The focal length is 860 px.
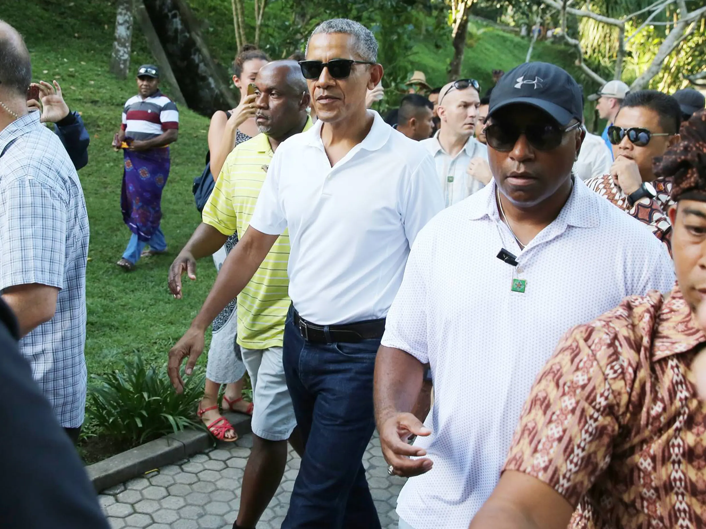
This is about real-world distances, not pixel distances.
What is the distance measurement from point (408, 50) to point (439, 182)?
41.4 feet

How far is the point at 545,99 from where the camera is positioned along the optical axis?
104 inches

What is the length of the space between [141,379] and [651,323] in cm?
442

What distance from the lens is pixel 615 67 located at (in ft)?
67.9

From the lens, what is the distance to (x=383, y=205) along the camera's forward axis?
3.65 meters

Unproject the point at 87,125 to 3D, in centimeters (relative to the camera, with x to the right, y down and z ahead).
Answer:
(-431, -225, 1401)

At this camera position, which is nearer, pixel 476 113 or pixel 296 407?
pixel 296 407

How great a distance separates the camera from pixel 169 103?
33.0 ft

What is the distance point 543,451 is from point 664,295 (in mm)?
617

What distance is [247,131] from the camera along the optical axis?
5998 mm

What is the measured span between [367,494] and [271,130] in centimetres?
208

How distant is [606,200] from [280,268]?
2044 millimetres

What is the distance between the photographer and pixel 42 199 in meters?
3.21

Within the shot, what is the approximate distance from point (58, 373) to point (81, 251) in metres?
0.50

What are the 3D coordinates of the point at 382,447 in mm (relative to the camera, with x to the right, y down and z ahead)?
(86, 534, 2502)

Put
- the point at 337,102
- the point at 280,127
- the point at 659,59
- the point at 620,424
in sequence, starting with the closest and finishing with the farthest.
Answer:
1. the point at 620,424
2. the point at 337,102
3. the point at 280,127
4. the point at 659,59

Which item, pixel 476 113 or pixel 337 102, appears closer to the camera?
pixel 337 102

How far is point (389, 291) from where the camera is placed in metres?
3.69

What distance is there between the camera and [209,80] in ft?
61.3

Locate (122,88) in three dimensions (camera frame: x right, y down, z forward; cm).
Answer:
(-445, -340, 1664)

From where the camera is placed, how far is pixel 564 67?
3227 centimetres

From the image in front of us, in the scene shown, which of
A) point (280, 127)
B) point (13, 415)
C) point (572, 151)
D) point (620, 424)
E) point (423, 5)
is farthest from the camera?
point (423, 5)

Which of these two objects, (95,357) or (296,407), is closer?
(296,407)
